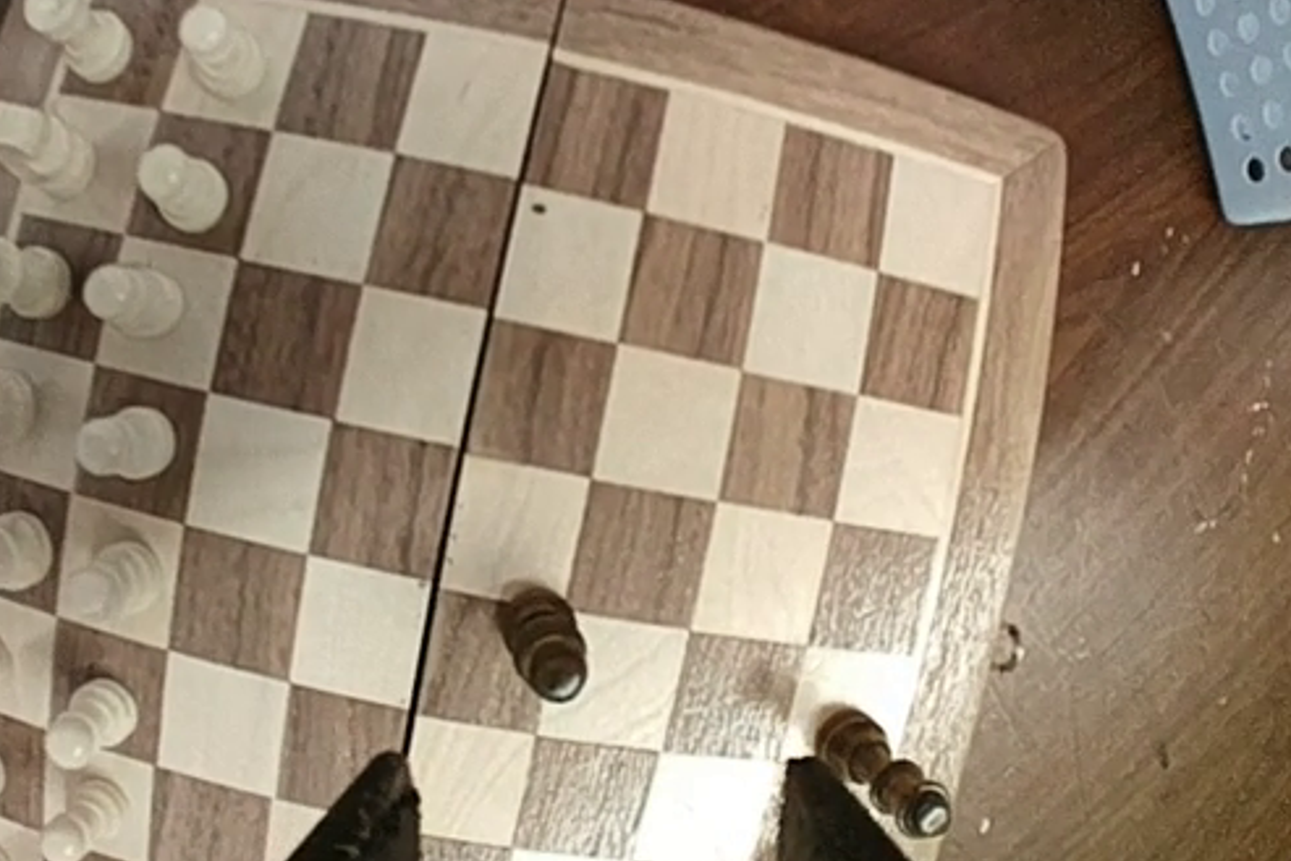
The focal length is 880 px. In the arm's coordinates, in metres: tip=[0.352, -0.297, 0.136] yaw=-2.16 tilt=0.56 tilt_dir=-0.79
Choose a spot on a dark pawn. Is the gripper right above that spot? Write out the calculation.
Dark pawn: at (535, 618)
Going straight down, the gripper lands at: (561, 676)
Gap right in the picture ≈ -0.004 m
Gap up in the picture ≈ 0.007 m
Picture right, in the arm's axes = (cos(yaw), sin(yaw)) = (cos(-2.16), sin(-2.16)) = (-0.556, -0.831)
Picture up, in the arm's axes = (-sin(yaw), cos(yaw)) = (0.831, -0.556)
Move = gap right × picture right + gap up × picture up = -0.004 × (-0.556, -0.831) + 0.007 × (0.831, -0.556) = (0.008, -0.001) m
Goal = tip + move = (0.352, -0.297) + (0.008, -0.001) = (0.360, -0.298) m
Distance to move = √(0.008² + (-0.001)²) = 0.008 m
Lined up (within 0.02 m)? 0.008 < 0.02, so yes
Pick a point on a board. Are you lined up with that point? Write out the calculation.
Board: at (624, 302)
Going straight down, the gripper lands at: (561, 676)
Gap right in the picture ≈ 0.017 m
Gap up in the picture ≈ 0.075 m
Picture right, in the arm's axes = (cos(yaw), sin(yaw)) = (cos(-2.16), sin(-2.16)) = (-0.556, -0.831)
Picture up, in the arm's axes = (-sin(yaw), cos(yaw)) = (0.831, -0.556)
Move = gap right × picture right + gap up × picture up = 0.017 × (-0.556, -0.831) + 0.075 × (0.831, -0.556) = (0.053, -0.056) m
Goal = tip + move = (0.352, -0.297) + (0.053, -0.056) = (0.405, -0.353) m
Distance to move = √(0.053² + (-0.056)²) = 0.077 m
Lined up (within 0.02 m)? 0.077 ≥ 0.02, so no
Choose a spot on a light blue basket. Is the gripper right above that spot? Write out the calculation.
Light blue basket: at (1287, 9)
Going straight down, the gripper lands at: (561, 676)
Gap right in the picture ≈ 0.217 m
Gap up in the picture ≈ 0.167 m
Picture right, in the arm's axes = (cos(yaw), sin(yaw)) = (cos(-2.16), sin(-2.16)) = (-0.556, -0.831)
Picture up, in the arm's axes = (-sin(yaw), cos(yaw)) = (0.831, -0.556)
Move = gap right × picture right + gap up × picture up = 0.217 × (-0.556, -0.831) + 0.167 × (0.831, -0.556) = (0.018, -0.273) m
Goal = tip + move = (0.352, -0.297) + (0.018, -0.273) = (0.370, -0.570) m
Distance to move = √(0.018² + (-0.273)²) = 0.274 m
Lined up (within 0.02 m)? 0.274 ≥ 0.02, so no
